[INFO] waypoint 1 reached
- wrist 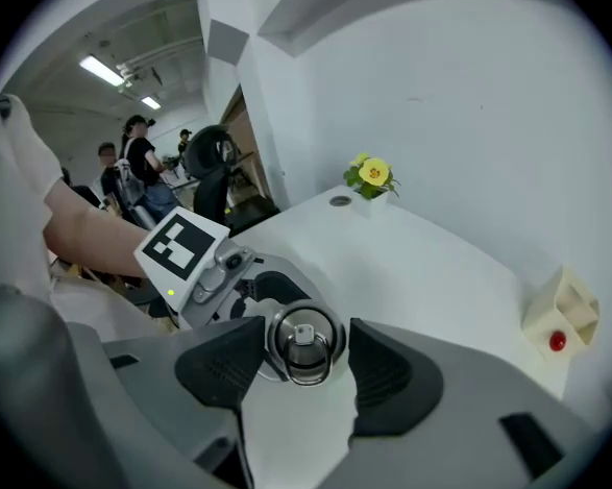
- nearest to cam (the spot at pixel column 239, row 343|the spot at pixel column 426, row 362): the spot at pixel column 426, row 362
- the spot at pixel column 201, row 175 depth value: 16.5 inches
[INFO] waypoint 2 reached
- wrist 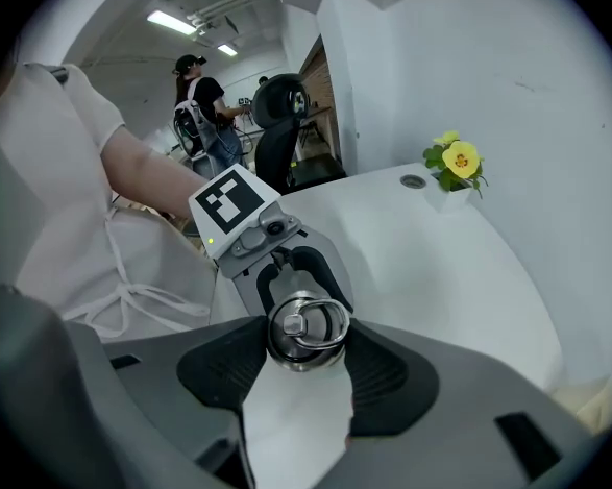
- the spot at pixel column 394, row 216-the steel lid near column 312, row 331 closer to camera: the steel lid near column 312, row 331
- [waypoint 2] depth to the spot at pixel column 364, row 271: 9.8 inches
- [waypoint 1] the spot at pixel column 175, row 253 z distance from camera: 4.8 inches
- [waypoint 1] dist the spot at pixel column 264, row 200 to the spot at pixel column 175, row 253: 45.4 inches
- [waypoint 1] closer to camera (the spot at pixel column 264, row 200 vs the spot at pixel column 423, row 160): the spot at pixel column 423, row 160
